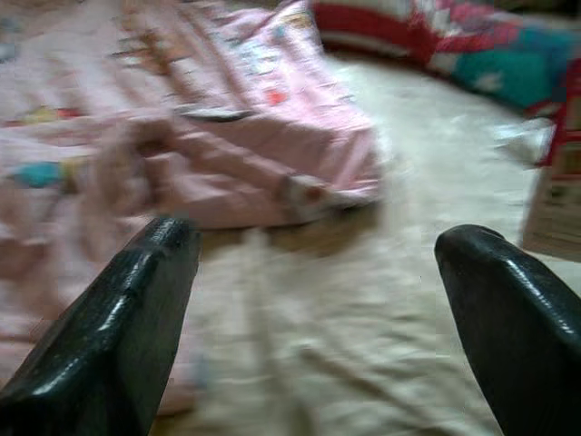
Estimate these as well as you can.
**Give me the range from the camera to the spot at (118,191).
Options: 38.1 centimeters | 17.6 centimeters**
38.1 centimeters

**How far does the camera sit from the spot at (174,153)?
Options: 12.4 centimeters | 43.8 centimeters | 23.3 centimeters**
43.8 centimeters

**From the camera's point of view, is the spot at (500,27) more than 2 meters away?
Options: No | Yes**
No

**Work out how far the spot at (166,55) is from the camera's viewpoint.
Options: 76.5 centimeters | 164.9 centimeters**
76.5 centimeters

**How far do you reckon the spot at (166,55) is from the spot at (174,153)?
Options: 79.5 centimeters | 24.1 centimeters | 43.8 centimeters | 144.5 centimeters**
43.8 centimeters

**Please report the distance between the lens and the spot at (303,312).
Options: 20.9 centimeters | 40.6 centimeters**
40.6 centimeters

